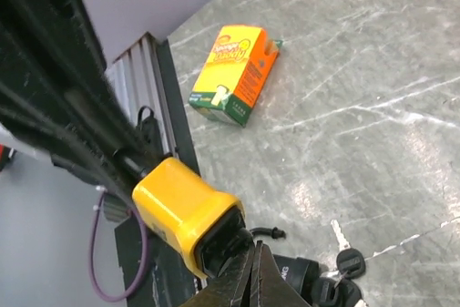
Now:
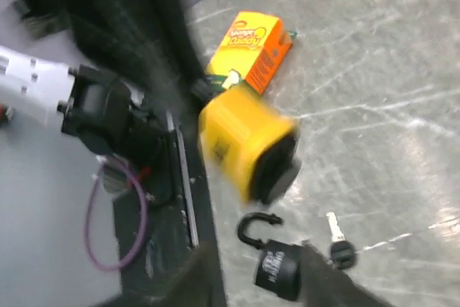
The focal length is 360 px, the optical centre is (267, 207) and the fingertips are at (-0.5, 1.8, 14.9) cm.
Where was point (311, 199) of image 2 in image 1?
[313, 208]
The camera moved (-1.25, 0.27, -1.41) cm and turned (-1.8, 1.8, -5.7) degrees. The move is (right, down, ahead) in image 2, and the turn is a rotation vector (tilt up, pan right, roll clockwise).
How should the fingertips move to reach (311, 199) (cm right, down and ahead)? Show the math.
In image 1: (313, 208)
Lens distortion: small
Corrected for the turn = (313, 208) rotated by (1.8, -1.8, 5.7) degrees = (302, 201)
Shift in x = 302 - 311 = -9 px, too small to triangulate
Depth by eye ≈ 40.7 cm
Right of the camera ≈ 5.1 cm
Down from the camera ≈ -1.0 cm
From the fingertips = (right, down, depth) - fingertips = (5.1, -1.0, 40.7) - (-0.5, 1.8, 14.9) = (5.6, -2.8, 25.8) cm
Between the fingers? no
